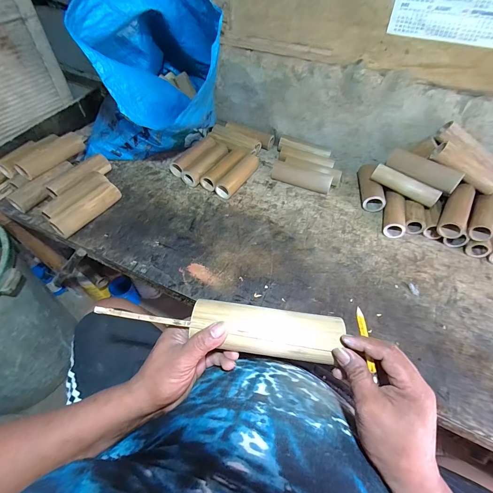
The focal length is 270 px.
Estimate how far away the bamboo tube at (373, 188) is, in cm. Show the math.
Opposite edges: (368, 164), (374, 212)
Actual span ≈ 15.0 cm
Span in the image = √((374 - 368)² + (212 - 164)²) = 48 px
Depth = focal length · actual span / span in the image = 270 · 15.0 / 48 = 84.4 cm
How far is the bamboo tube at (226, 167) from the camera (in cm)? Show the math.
Opposite edges: (239, 148), (203, 188)
Actual span ≈ 16.4 cm
Span in the image = √((239 - 203)² + (188 - 148)²) = 54 px
Depth = focal length · actual span / span in the image = 270 · 16.4 / 54 = 82.0 cm
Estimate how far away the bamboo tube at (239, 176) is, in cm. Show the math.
Opposite edges: (218, 196), (257, 156)
Actual span ≈ 16.9 cm
Span in the image = √((257 - 218)² + (196 - 156)²) = 56 px
Depth = focal length · actual span / span in the image = 270 · 16.9 / 56 = 81.5 cm
